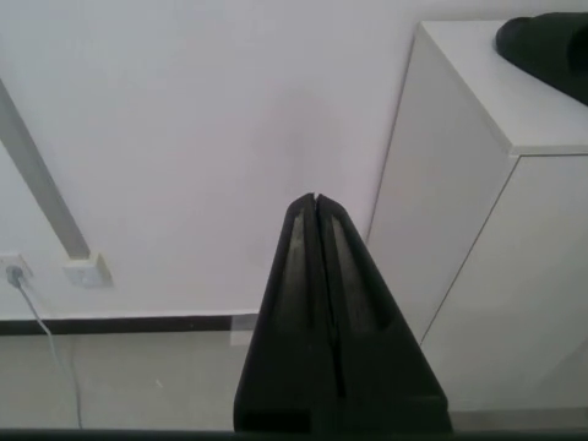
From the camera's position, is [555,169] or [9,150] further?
[9,150]

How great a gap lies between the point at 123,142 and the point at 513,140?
0.461 meters

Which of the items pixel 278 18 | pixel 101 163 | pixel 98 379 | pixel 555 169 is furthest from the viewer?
pixel 98 379

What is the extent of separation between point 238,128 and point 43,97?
24.1cm

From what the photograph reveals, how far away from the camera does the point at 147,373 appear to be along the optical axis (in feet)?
2.625

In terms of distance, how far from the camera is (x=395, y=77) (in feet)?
1.647

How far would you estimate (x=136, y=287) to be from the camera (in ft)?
2.451

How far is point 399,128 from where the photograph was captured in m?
0.513

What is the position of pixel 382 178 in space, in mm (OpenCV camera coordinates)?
(131, -63, 596)

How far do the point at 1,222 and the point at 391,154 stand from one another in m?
0.606

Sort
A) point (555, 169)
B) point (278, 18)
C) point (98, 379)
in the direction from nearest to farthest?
point (555, 169) < point (278, 18) < point (98, 379)

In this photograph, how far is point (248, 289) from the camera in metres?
0.778

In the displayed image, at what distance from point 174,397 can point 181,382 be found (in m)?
0.030

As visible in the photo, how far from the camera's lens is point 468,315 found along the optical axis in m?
0.443

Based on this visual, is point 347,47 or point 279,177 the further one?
point 279,177

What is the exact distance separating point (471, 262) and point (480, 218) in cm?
5.5

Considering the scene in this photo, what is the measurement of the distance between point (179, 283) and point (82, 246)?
7.18 inches

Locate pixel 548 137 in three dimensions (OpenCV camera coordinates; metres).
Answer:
(0.180, -0.059, 0.286)

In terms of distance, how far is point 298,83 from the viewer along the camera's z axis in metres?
0.498

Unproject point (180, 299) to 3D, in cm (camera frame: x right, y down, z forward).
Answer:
(-22.7, 15.7, 78.6)

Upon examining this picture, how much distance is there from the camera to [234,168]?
578 millimetres

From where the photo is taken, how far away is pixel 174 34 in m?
0.445
